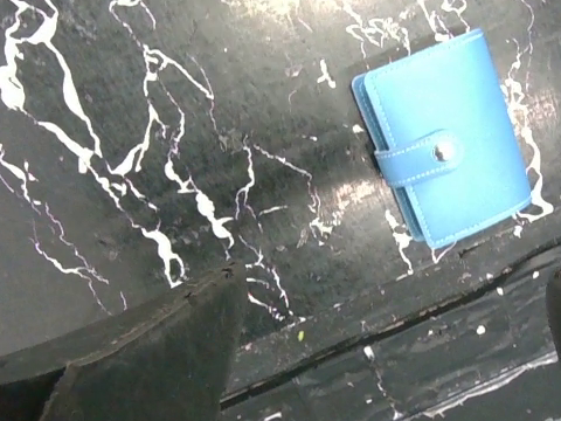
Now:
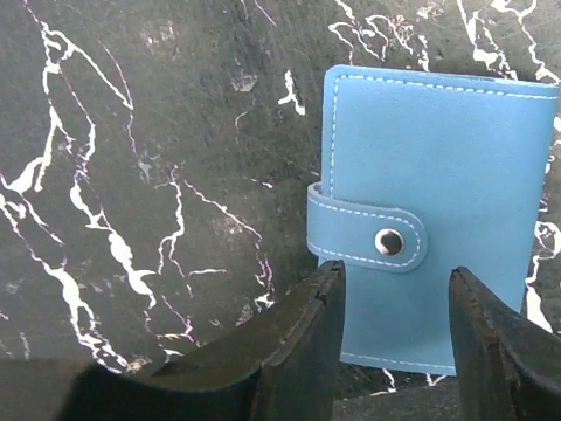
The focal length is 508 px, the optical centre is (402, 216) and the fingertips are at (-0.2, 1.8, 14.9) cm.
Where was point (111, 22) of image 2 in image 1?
[196, 40]
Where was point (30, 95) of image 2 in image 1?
[133, 98]
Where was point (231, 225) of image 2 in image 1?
[289, 171]
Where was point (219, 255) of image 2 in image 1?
[281, 196]
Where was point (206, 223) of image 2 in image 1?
[270, 174]
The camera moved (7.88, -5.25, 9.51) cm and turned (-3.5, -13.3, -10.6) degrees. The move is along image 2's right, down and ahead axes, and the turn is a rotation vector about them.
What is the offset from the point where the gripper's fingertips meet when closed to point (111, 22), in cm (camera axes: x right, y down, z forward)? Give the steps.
Match in image 1: (196, 40)
Lens distortion: small
Without the rotation = (196, 40) rotated by (3.5, 13.3, 10.6) degrees = (356, -8)
Disparity in x = 356 - 111 = 245 px
Pixels from centre = 356 - 402 = -46 px
Depth = (focal length × move right - pixels from centre × move ahead) / disparity = (508 × 7.88 - (-46) × 9.51) / 245 = (4003.04 - (-437.46)) / 245 = 4440.5 / 245 = 18.1 cm
Right of the camera ≈ -10.5 cm
Down from the camera ≈ -7.0 cm
From the fingertips = (right, down, depth) - fingertips = (-10.5, -7.0, 18.1) - (-0.2, 1.8, 14.9) = (-10.3, -8.8, 3.2) cm
Would closing now pinch that exact spot? no
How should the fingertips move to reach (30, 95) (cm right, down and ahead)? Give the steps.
Match in image 1: (133, 98)
Lens distortion: small
Without the rotation = (133, 98) rotated by (3.5, 13.3, 10.6) degrees = (292, 42)
Disparity in x = 292 - 30 = 262 px
Pixels from centre = 292 - 402 = -110 px
Depth = (focal length × move right - pixels from centre × move ahead) / disparity = (508 × 7.88 - (-110) × 9.51) / 262 = (4003.04 - (-1046.1)) / 262 = 5049.14 / 262 = 19.3 cm
Right of the camera ≈ -14.4 cm
Down from the camera ≈ -4.7 cm
From the fingertips = (right, down, depth) - fingertips = (-14.4, -4.7, 19.3) - (-0.2, 1.8, 14.9) = (-14.2, -6.5, 4.4) cm
Would closing now pinch that exact spot? no
